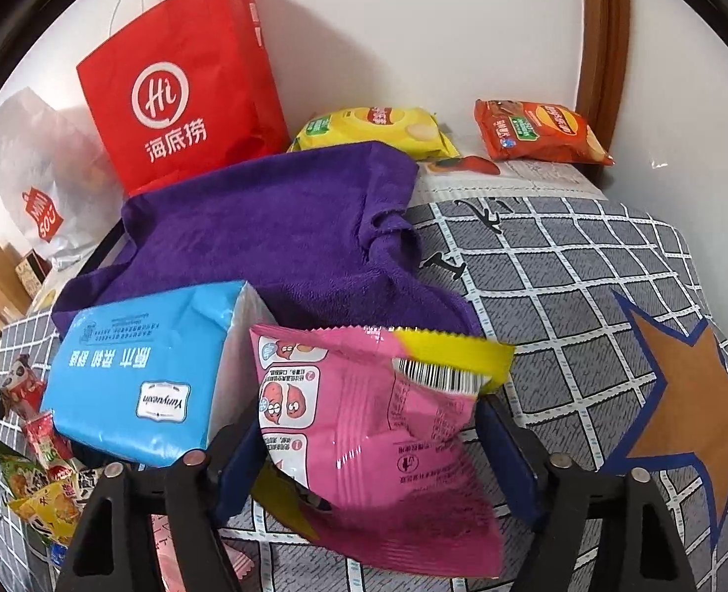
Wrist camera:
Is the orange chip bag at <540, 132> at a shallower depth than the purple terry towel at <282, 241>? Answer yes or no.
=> no
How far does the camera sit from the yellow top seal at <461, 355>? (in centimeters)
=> 9.3 cm
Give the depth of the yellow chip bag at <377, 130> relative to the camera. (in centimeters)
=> 30.8 cm
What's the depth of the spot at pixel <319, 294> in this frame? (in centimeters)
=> 14.8 cm
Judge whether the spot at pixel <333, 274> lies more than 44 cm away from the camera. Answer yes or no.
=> no
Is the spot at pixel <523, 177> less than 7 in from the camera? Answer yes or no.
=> no
